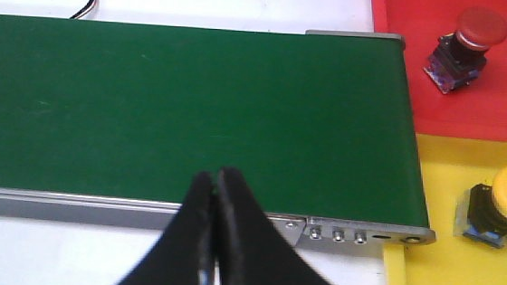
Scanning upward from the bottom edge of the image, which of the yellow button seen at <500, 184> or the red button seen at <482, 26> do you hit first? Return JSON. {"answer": "the yellow button"}
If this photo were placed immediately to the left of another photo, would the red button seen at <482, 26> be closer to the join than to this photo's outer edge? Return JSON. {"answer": "yes"}
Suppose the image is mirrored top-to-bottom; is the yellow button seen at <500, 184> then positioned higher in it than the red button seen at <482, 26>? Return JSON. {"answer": "yes"}
